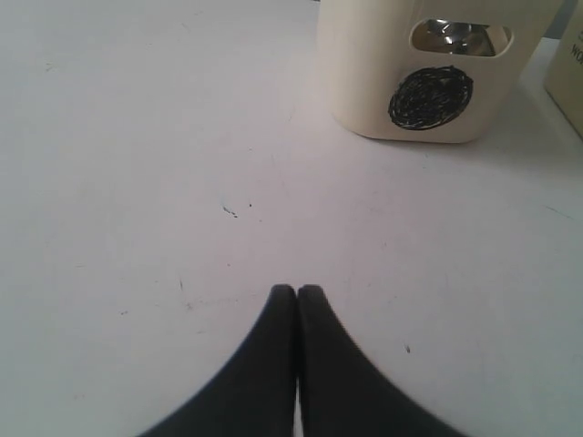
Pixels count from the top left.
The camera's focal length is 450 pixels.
Q: If you measured straight from the point at (582, 133) to the point at (485, 183) with a ruler, what would you get?
(A) 10.1cm (B) 14.6cm
A: B
Q: Please determine how far apart the point at (178, 228) and the point at (348, 274) are.
(A) 125.0cm (B) 11.8cm (C) 57.0cm (D) 26.0cm
A: B
Q: How far from the point at (115, 213) is the point at (300, 67)?
(A) 14.7cm (B) 28.2cm
A: B
Q: Tell me the distance from the viewpoint to the point at (47, 147).
(A) 16.7cm (B) 35.4cm
A: B
